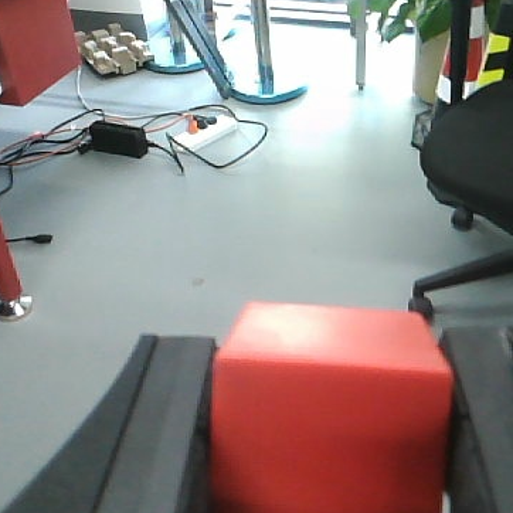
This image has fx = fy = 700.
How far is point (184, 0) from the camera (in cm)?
204.1
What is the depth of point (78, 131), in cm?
226.5
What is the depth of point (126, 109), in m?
2.390
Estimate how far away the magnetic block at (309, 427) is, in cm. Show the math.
True span ≈ 3.0 cm
Edge pixels: (211, 427), (447, 427)
Span in pixels = 447 - 211 = 236 px
Distance = focal length × true span / span in pixels = 700 × 3.0 / 236 = 8.9 cm
